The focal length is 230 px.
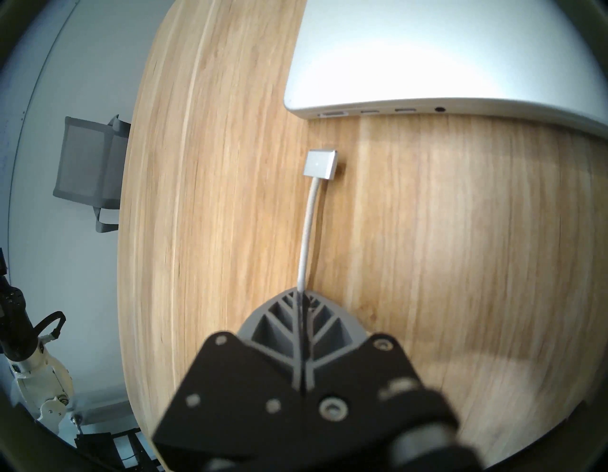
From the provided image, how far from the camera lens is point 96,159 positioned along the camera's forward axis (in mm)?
1106

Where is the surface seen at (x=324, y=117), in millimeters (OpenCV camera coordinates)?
(11, -55, 110)

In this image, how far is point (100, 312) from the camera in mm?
1360

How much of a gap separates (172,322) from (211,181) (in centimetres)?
15.8

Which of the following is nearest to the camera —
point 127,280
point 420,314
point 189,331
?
point 420,314

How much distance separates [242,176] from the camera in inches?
6.24

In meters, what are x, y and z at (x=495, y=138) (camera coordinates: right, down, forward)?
(0.069, -0.032, 0.070)

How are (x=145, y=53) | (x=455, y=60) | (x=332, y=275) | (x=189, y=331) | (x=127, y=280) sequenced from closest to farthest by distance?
(x=455, y=60)
(x=332, y=275)
(x=189, y=331)
(x=127, y=280)
(x=145, y=53)

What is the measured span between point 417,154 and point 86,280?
193.0 centimetres

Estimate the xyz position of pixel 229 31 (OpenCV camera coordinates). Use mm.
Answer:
(-67, -186, 189)

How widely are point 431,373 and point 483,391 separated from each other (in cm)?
2.1

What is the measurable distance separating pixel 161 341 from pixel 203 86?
0.28 m

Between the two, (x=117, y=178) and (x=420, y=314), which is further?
(x=117, y=178)

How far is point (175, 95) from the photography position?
10.13 inches

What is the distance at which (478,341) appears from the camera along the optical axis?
0.07 metres

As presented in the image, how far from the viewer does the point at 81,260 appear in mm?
1269

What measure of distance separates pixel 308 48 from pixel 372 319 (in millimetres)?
131

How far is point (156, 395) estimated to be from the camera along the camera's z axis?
0.28 m

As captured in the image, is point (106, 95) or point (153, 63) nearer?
point (153, 63)

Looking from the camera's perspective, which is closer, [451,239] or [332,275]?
[451,239]

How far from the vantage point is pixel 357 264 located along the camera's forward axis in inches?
4.04

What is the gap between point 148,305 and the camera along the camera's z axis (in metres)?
0.28

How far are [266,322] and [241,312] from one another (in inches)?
2.76
